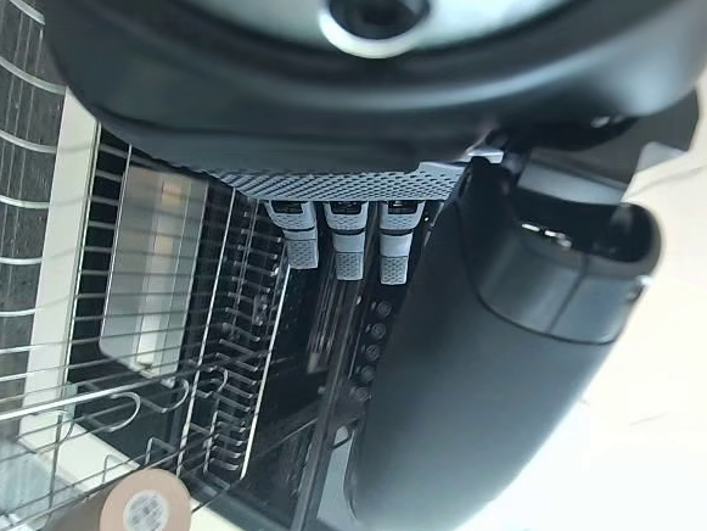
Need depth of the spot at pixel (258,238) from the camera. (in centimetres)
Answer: I'd say 48.8 cm.
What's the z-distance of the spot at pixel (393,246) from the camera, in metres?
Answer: It's about 0.178 m away.
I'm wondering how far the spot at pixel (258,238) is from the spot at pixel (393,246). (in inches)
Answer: Around 13.4 in.
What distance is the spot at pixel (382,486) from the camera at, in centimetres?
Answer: Roughly 8.8 cm.
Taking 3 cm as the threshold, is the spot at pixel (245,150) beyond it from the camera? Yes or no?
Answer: yes
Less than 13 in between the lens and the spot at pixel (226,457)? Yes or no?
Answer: no
